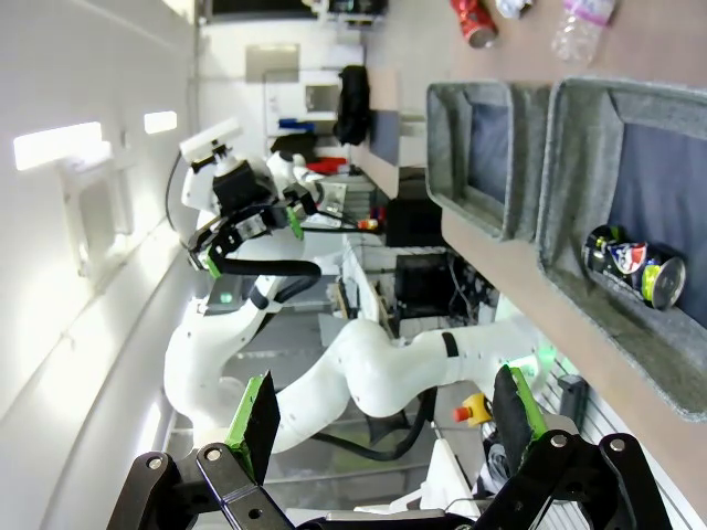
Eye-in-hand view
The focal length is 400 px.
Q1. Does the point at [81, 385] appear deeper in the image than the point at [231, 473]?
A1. Yep

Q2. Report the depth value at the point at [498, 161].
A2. 2.0 feet

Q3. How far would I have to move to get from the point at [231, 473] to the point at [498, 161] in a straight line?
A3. 2.1 feet

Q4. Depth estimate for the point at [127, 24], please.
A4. 8.8 feet

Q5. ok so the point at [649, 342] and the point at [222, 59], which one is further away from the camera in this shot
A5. The point at [222, 59]

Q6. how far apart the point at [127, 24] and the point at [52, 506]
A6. 12.0 feet

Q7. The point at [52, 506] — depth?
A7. 4.8 feet

